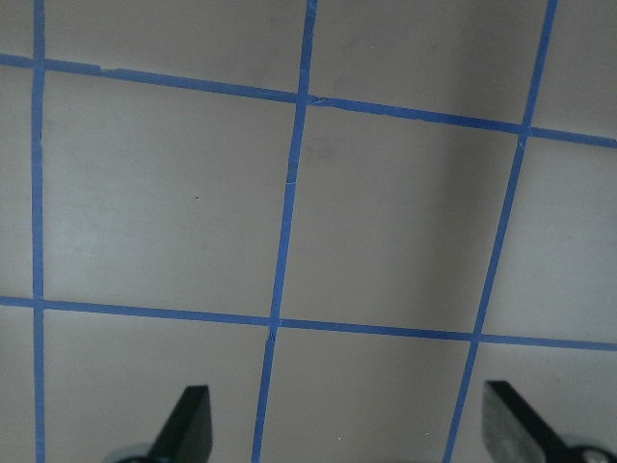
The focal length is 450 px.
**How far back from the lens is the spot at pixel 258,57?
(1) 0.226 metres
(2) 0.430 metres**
(2) 0.430 metres

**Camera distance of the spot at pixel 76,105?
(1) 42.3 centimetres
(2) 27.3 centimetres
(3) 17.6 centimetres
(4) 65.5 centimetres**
(1) 42.3 centimetres

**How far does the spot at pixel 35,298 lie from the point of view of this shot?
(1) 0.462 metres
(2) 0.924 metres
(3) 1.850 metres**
(1) 0.462 metres

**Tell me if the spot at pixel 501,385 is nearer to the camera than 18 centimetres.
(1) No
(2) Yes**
(2) Yes

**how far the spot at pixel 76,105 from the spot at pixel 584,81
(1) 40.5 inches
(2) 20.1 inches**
(2) 20.1 inches

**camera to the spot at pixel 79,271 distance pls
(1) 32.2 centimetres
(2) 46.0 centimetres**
(2) 46.0 centimetres

